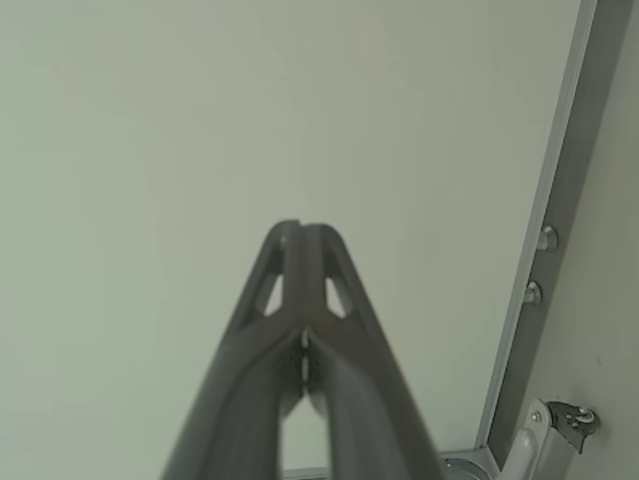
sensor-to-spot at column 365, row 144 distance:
73 cm
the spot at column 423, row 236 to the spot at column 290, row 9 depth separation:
16 cm
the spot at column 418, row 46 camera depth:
67 cm
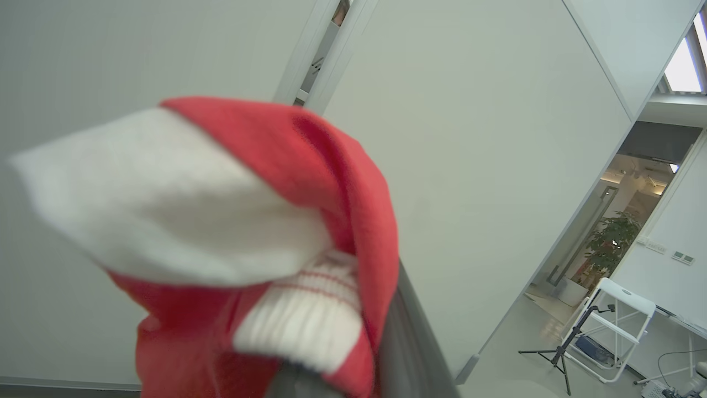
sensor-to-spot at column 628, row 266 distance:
237 cm
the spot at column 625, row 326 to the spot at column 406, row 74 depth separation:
153 cm
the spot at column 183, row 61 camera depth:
39 cm
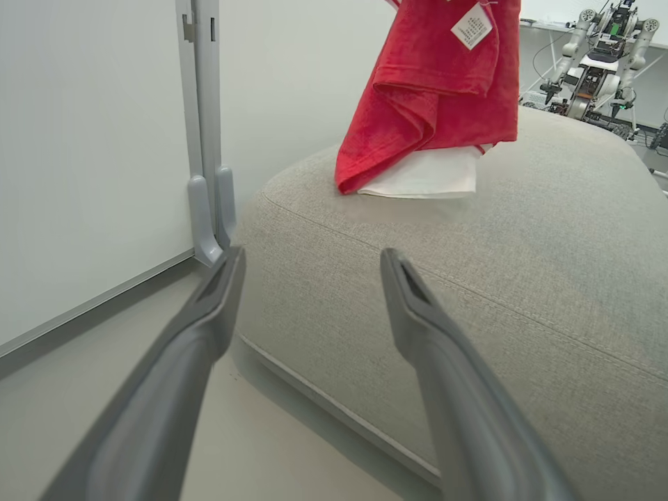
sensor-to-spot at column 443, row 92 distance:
35 cm
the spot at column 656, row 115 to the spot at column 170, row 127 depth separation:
182 cm
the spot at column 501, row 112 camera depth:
35 cm
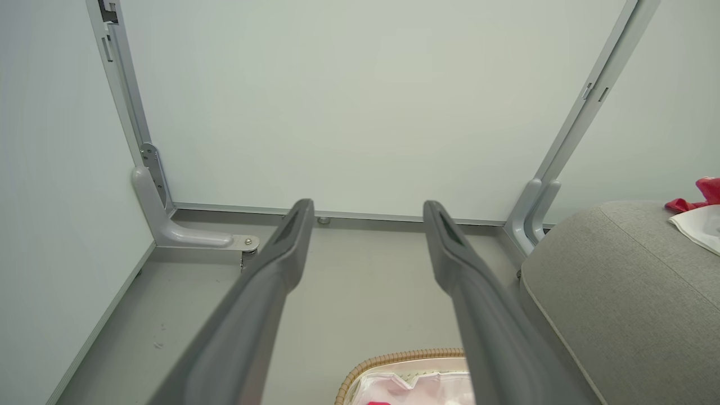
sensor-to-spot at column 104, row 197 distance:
43 cm
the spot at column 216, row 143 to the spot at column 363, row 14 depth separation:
12 cm
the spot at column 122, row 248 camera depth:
49 cm
